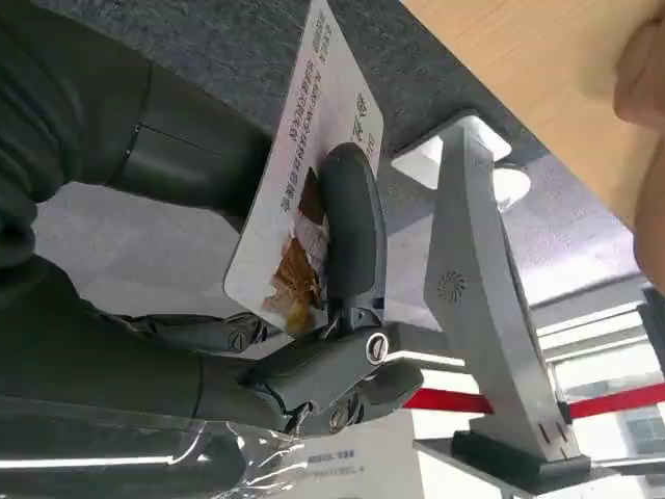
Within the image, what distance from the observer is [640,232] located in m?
0.438

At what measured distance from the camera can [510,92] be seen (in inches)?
11.54

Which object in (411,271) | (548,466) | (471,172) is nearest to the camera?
(548,466)

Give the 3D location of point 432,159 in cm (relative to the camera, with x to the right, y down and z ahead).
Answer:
(32.5, -29.1, 144.8)

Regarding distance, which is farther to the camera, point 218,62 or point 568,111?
point 218,62

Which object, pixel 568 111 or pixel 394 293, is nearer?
pixel 568 111

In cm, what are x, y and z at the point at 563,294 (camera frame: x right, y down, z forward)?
(164.5, 32.2, 313.0)

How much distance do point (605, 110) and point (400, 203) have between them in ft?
4.541

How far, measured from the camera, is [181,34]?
3.273 ft

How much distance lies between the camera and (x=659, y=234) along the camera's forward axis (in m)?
0.408

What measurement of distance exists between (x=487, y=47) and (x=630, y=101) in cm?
9.5

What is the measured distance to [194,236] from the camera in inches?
72.49

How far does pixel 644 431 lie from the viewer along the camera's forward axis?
2760 millimetres

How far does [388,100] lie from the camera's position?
1.251 m

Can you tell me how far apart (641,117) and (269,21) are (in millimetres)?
907

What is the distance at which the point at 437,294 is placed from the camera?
4.081ft

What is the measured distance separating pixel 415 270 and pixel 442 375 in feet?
3.661
